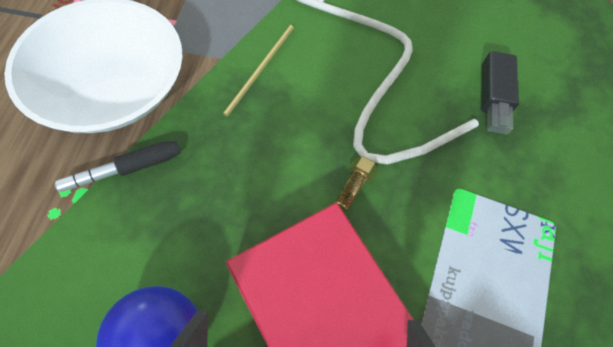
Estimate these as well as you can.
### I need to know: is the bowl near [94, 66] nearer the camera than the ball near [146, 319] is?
No

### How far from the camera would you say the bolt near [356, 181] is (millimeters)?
218 millimeters

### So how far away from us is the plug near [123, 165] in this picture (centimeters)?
21 centimeters

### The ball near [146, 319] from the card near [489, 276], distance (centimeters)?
16 centimeters

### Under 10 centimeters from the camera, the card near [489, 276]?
No

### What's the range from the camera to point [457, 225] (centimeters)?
22 centimeters

